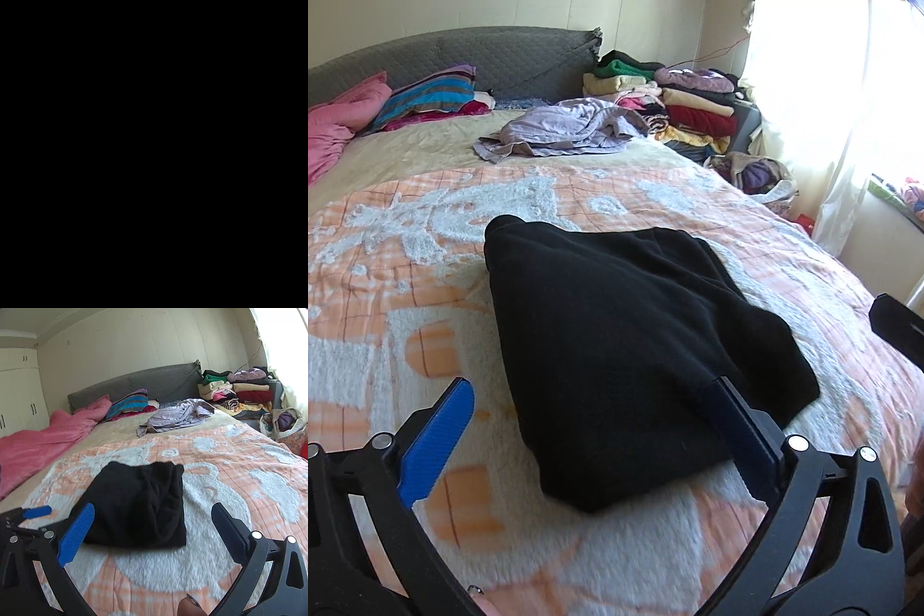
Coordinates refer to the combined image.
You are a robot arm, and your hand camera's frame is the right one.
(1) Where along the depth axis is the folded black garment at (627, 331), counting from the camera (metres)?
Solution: 0.154 metres.
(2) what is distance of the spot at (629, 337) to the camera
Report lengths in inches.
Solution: 6.0 inches.
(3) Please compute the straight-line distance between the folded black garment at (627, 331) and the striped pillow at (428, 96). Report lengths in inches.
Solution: 65.1 inches.
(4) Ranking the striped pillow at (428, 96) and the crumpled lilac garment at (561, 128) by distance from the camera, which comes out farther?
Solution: The striped pillow.
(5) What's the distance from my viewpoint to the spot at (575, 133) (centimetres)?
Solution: 68.9 centimetres.
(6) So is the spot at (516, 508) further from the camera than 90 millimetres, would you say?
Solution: Yes.
